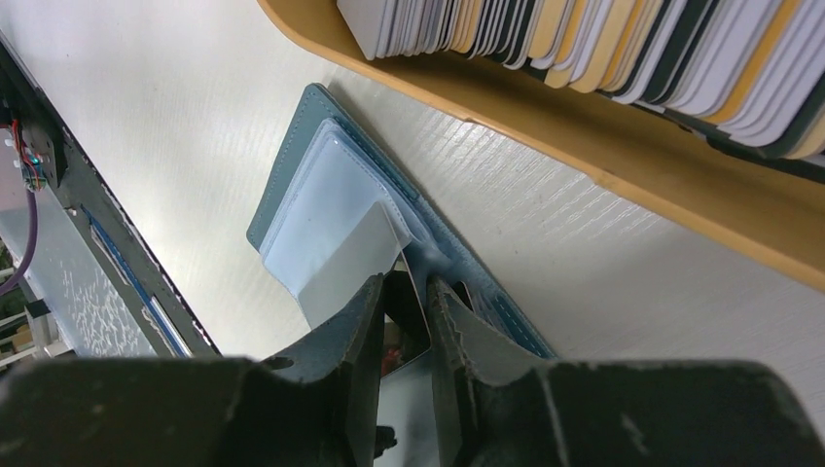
How far are the fingers' ends from the card holder seen at (x=496, y=308) in cm? Reply in plain English.
=> The gap from the gripper tips to the card holder seen at (x=496, y=308) is around 3.3 centimeters.
depth of the wooden tray seen at (x=751, y=206)
Use cm. Reply in plain English.
=> The wooden tray seen at (x=751, y=206) appears at a camera distance of 6.8 centimeters.
Where does the wooden tray seen at (x=751, y=206) sit laterally compared with the fingertips in cm? Reply in plain English.
=> The TCP must translate sideways to align with the wooden tray seen at (x=751, y=206), by 5.8 centimeters to the right.
